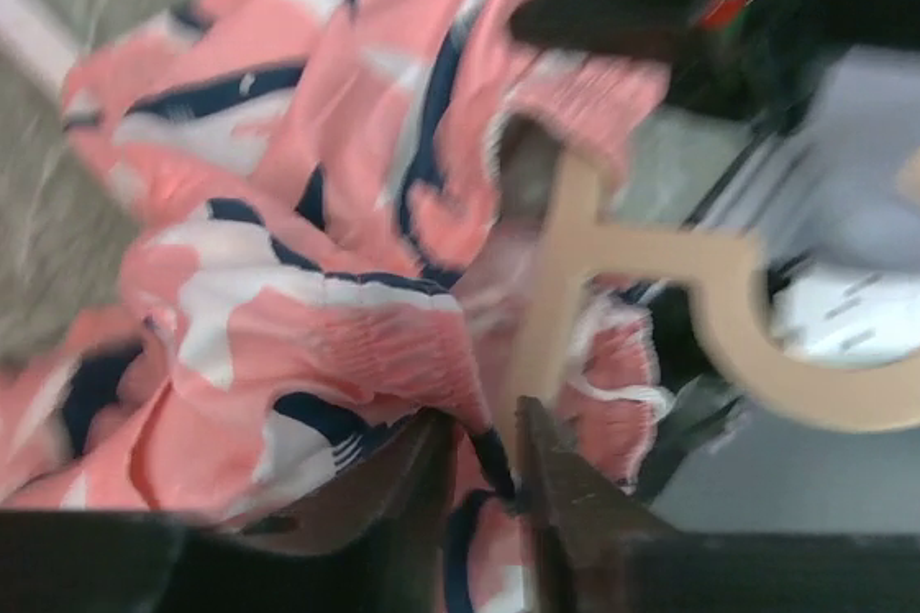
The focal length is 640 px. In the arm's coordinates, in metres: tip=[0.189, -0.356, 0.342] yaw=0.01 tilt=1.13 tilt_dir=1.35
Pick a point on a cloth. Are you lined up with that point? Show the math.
Cloth: pixel (297, 125)
Where the gripper would land, going straight down: (294, 441)
Gap right in the image ≈ -0.037 m
Gap up in the image ≈ 0.115 m
Image right, in the arm's axes = (cos(yaw), sin(yaw)) = (cos(0.01), sin(0.01)) = (1.000, 0.010)
Image up, in the arm's axes = (-sin(yaw), cos(yaw)) = (-0.010, 1.000)
Move = gap right · image right + gap up · image up = -0.037 · (1.000, 0.010) + 0.115 · (-0.010, 1.000) = (-0.038, 0.115) m
New position = tip + move = (0.189, -0.356) + (-0.038, 0.115) = (0.151, -0.241) m
Distance to move = √((-0.038)² + 0.115²) = 0.121 m
Lined up (within 0.02 m)? 0.121 ≥ 0.02, so no
